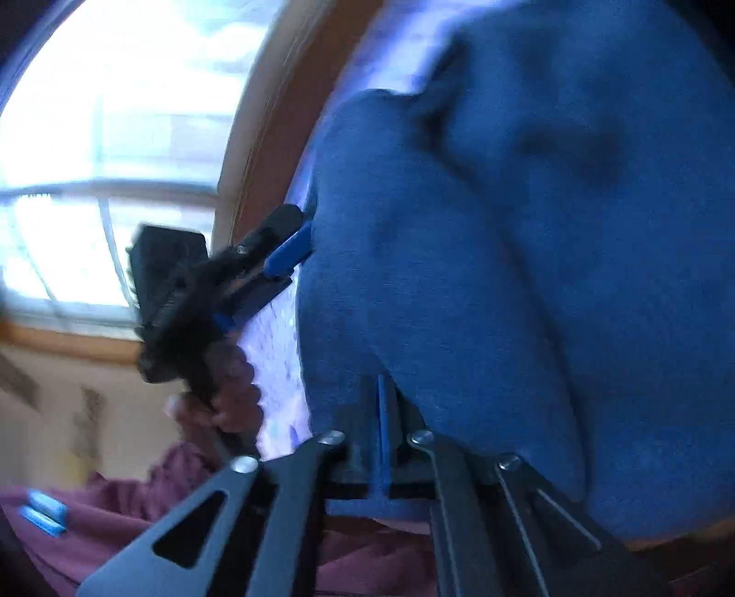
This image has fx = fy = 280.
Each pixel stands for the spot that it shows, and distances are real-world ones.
(1) Tell me the distance between point (x=450, y=240) and point (x=393, y=198). Reply in plain English.
Solution: The distance is about 3.0 cm.
(2) How far away from the viewer does point (x=490, y=309) sit? Reply in plain English.
Solution: About 8.8 cm.
(3) What's the depth of point (x=450, y=240) in this frame? Reply in plain English.
Solution: Its depth is about 9.7 cm.
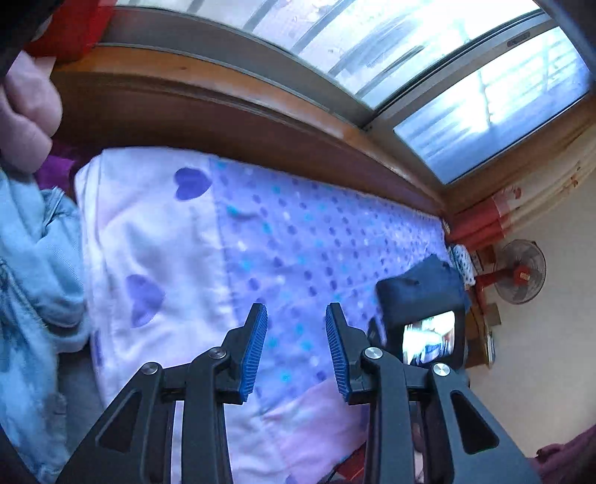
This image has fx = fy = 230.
(4) Tell me the distance between point (x=127, y=282) and point (x=327, y=214). Reply in plain English.
Solution: The distance is about 29.6 cm.
(5) How far away from the viewer does point (x=127, y=282) sit? Reply in plain English.
Solution: About 13.7 cm.
(6) What's the depth of point (x=271, y=148) in this frame? Reply in plain English.
Solution: Its depth is about 28.7 cm.
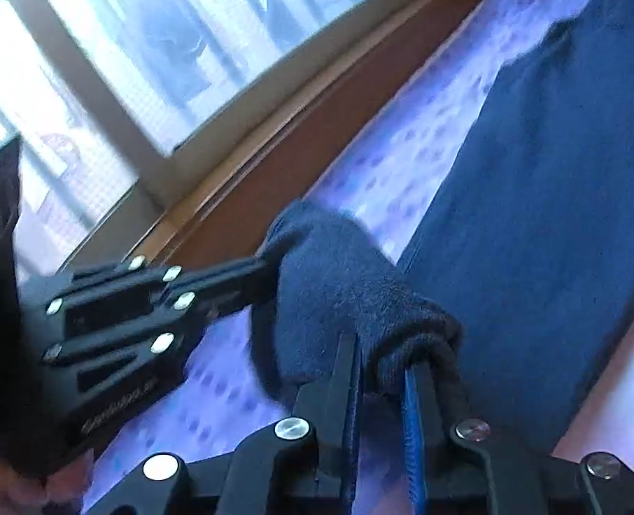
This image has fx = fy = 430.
(7) Tell me the distance between point (x=177, y=87) and point (x=560, y=350). Reply in plain English.
Solution: The distance is about 56.9 cm.
(8) How far away from the viewer does point (x=357, y=384) sit? Reply in plain English.
Solution: About 9.4 cm.
(9) What's the depth of point (x=26, y=341) in this frame? Reply in plain English.
Solution: Its depth is about 13.0 cm.
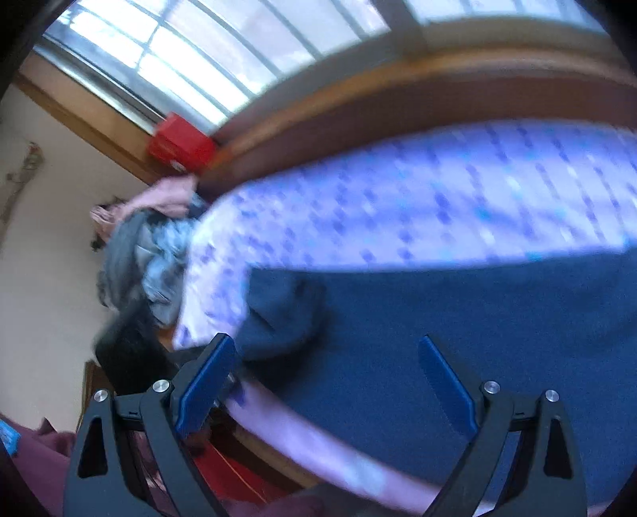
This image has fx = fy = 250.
(10) Tell me the distance between point (x=473, y=435) and point (x=528, y=232). Reply in plain English.
Solution: The distance is about 19.8 cm.
(11) How far away from the viewer does point (x=259, y=409) sit? Reply in plain English.
Solution: About 25.8 cm.
(12) What's the depth of point (x=237, y=234) in this frame? Reply in plain English.
Solution: Its depth is about 43.1 cm.
